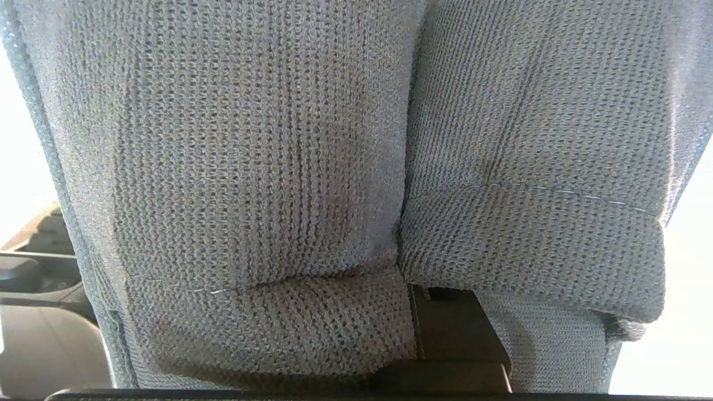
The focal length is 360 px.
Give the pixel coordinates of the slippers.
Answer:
(251,167)

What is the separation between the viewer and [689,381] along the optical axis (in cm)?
59.3

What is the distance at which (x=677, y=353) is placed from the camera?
1.885ft
